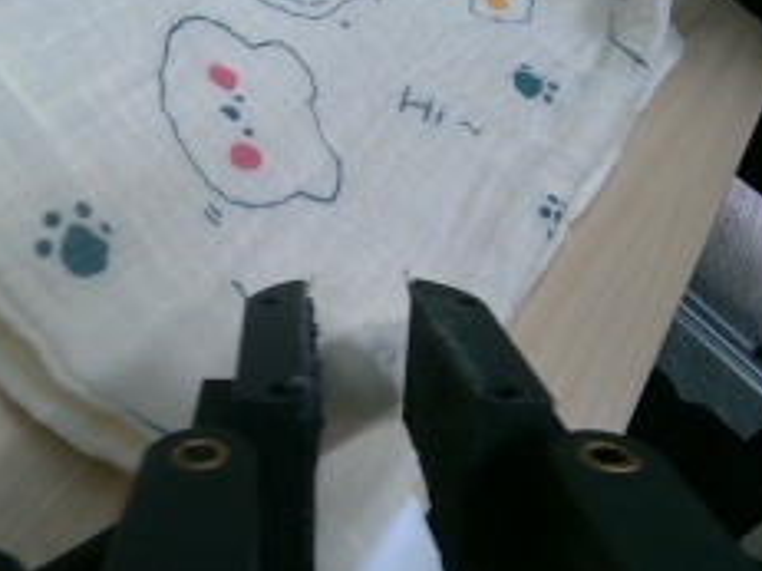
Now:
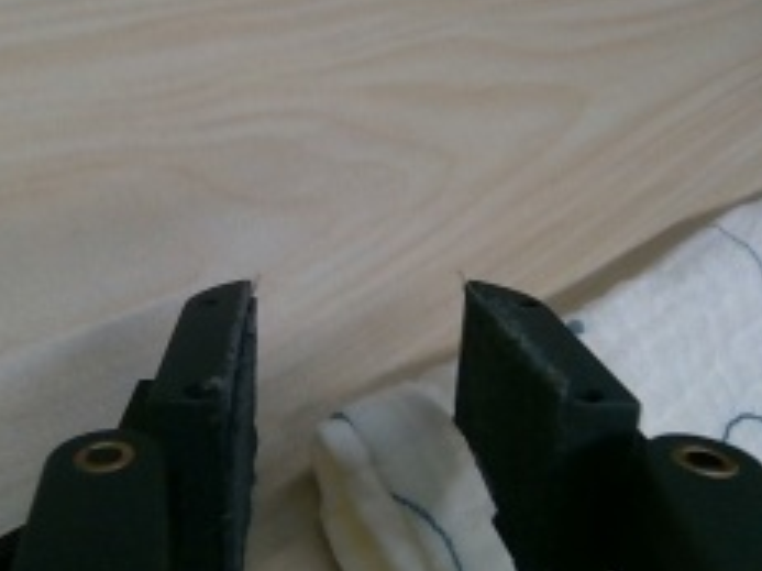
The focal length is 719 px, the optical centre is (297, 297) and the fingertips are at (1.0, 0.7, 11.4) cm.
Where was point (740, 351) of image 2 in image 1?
out of view
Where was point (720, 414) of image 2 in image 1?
[171, 10]
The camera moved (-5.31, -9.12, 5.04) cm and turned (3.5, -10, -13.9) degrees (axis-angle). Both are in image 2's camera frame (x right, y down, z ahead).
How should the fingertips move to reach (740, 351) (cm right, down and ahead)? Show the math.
Match in image 1: out of view, so can't triangulate
Estimated depth ~ 15.3 cm
Right of the camera = (x - centre x) * depth / focal length = (740 - 297) * 15.3 / 719 = 9.4 cm
Down from the camera = (y - centre y) * depth / focal length = (351 - 297) * 15.3 / 719 = 1.1 cm
Offset = (right, down, depth) - fingertips = (9.4, 1.1, 15.3) - (1.0, 0.7, 11.4) = (8.4, 0.4, 3.9) cm
Would the fingertips close on that exact spot? no
